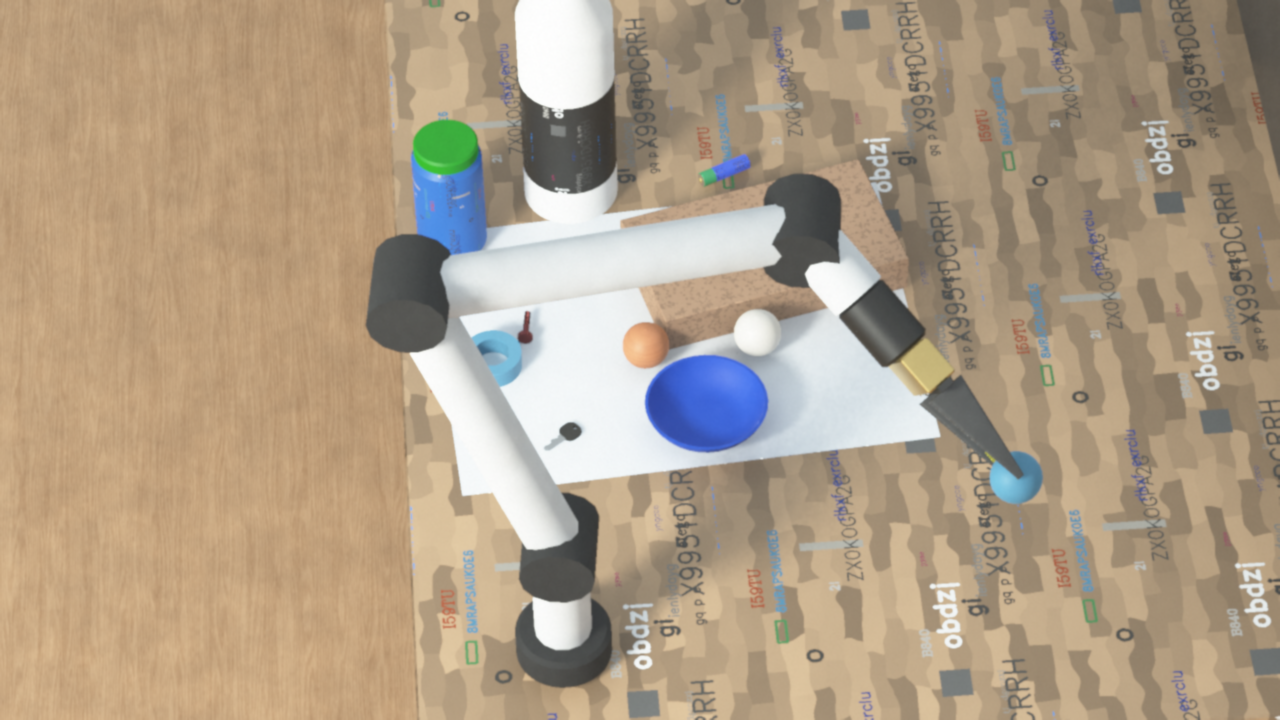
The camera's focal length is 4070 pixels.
Is the separation between the key at (x=564, y=435) and the camera under 6.5 metres? Yes
Estimate how far from the lens the bolt at (x=525, y=334) is. Roughly 3.7 metres
Give the depth of the ball at (x=1015, y=486) relative to the camera. Roughly 3.3 metres
Okay, the surface at (x=381, y=200) versus the surface at (x=933, y=445): which one's closer to the camera? The surface at (x=933, y=445)
Depth-wise, the surface at (x=291, y=552) or the surface at (x=554, y=146): which comes first? The surface at (x=554, y=146)
From the camera, how far is the surface at (x=673, y=436)? Roughly 3.6 metres
